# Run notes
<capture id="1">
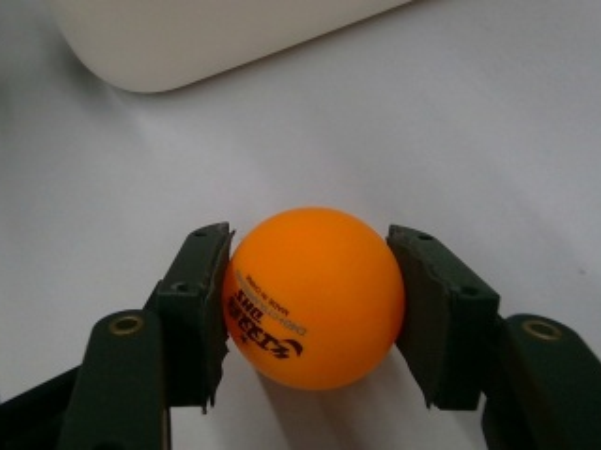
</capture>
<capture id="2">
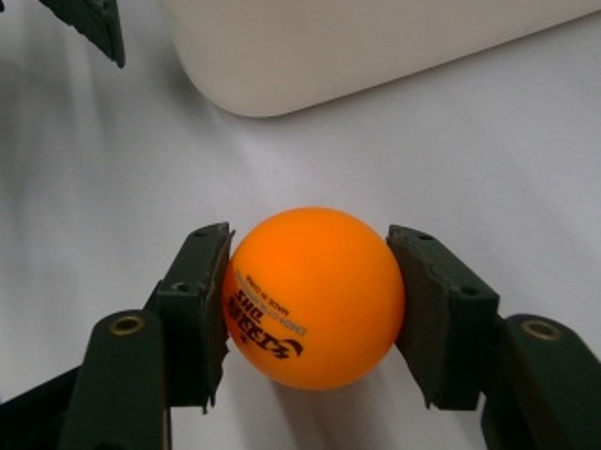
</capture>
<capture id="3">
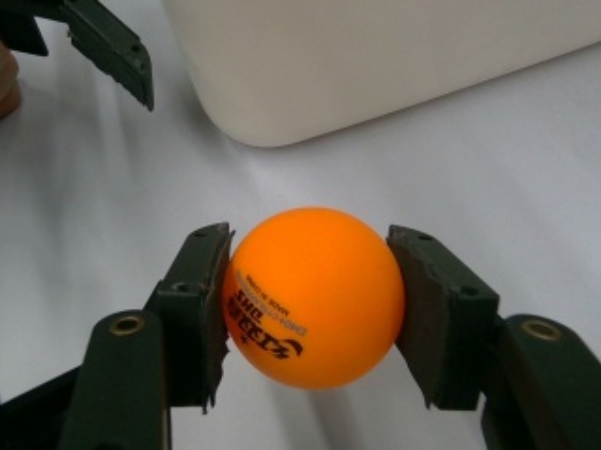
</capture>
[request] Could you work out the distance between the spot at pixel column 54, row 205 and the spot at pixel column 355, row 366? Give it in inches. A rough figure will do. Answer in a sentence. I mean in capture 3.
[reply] The spot at pixel column 54, row 205 and the spot at pixel column 355, row 366 sit about 7 inches from each other.
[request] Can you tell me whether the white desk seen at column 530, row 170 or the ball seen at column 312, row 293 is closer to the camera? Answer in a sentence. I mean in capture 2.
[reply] Of the white desk seen at column 530, row 170 and the ball seen at column 312, row 293, the shallower in depth is the ball.
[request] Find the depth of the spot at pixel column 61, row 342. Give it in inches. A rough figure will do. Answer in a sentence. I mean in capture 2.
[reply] The spot at pixel column 61, row 342 sits 5 inches from the camera.
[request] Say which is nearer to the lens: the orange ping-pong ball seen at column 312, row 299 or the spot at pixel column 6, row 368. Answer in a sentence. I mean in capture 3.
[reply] In the depth comparison of the orange ping-pong ball seen at column 312, row 299 and the spot at pixel column 6, row 368, the closer one is the orange ping-pong ball seen at column 312, row 299.
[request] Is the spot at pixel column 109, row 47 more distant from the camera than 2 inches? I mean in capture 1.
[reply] Yes
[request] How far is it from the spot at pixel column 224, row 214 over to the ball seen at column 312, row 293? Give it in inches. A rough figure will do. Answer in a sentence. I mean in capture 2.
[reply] A string stretched from the spot at pixel column 224, row 214 to the ball seen at column 312, row 293 would measure 4 inches.
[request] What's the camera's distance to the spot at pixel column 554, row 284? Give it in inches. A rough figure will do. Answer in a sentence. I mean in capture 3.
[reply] The depth at the spot at pixel column 554, row 284 is 6 inches.
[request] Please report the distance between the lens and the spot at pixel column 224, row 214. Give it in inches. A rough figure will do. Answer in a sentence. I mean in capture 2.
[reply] The z-distance from the camera to the spot at pixel column 224, row 214 is 6 inches.
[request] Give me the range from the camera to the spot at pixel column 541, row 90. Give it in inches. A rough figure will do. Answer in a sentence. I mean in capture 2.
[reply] As far as I can tell, the spot at pixel column 541, row 90 is 7 inches from the camera.
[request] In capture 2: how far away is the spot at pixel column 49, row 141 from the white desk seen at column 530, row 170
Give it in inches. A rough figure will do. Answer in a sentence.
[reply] A string stretched from the white desk seen at column 530, row 170 to the spot at pixel column 49, row 141 would measure 8 inches.
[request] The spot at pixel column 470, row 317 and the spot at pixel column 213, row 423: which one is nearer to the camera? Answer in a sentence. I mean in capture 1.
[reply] Depth-wise, of the spot at pixel column 470, row 317 and the spot at pixel column 213, row 423, the nearer is the spot at pixel column 470, row 317.
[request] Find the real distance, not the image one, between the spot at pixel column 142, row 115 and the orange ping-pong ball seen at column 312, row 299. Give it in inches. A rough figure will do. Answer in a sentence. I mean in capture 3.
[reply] distance from the spot at pixel column 142, row 115 to the orange ping-pong ball seen at column 312, row 299 is roughly 7 inches
